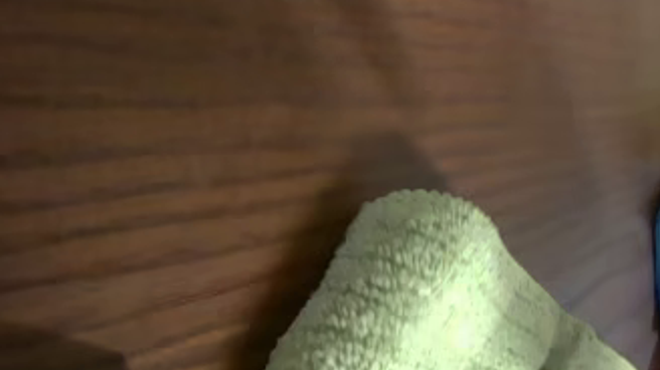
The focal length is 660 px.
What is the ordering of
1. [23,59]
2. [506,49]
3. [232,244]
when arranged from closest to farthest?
[23,59]
[232,244]
[506,49]

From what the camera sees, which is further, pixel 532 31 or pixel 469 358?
pixel 532 31

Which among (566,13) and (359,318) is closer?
(359,318)

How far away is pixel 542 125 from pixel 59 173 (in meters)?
0.16

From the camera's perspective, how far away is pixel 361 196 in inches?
5.60

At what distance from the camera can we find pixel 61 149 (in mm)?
95

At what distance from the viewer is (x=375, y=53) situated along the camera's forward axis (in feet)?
0.47

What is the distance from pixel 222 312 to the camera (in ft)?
0.38

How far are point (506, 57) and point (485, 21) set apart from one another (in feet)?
0.05

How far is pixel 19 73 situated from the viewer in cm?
9.0

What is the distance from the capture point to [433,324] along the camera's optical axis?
5.28 inches

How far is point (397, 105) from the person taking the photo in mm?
149

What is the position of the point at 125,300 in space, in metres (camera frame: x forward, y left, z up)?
(0.103, 0.029, -0.017)

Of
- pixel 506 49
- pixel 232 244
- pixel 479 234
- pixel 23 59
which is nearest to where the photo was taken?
pixel 23 59

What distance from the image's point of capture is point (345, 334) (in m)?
0.12

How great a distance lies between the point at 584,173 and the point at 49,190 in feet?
0.66

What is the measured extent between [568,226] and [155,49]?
17.6cm

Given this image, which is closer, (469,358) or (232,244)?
(232,244)

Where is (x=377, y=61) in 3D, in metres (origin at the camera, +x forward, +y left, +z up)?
(0.143, -0.011, 0.027)

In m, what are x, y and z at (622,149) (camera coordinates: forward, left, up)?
(0.278, -0.132, 0.016)

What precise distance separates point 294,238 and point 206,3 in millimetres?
45

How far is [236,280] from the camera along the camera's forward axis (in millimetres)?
118

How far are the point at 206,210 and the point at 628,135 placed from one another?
232mm
